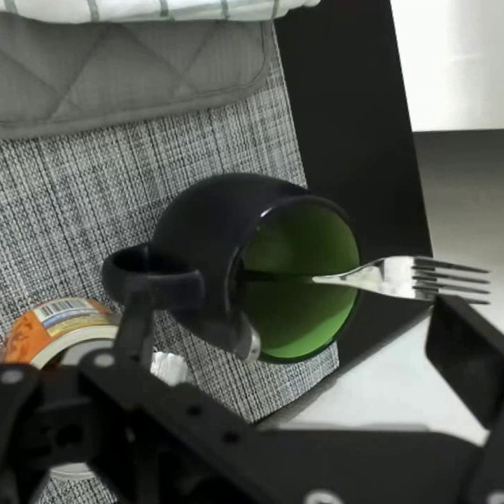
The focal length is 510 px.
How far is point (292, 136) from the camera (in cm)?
37.1
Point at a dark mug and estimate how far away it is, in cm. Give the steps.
Location: (245, 221)
Opposite edges: (204, 339), (277, 179)
Apparent size = sqrt((277 - 204)^2 + (339 - 179)^2) = 176 px
Physical size: about 9.0 cm
Depth = focal length * physical size / apparent size = 510 * 9.0 / 176 = 26.1 cm
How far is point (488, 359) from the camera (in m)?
0.129
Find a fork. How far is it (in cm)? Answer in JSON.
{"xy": [407, 277], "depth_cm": 25.2}
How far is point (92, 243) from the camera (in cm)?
31.4
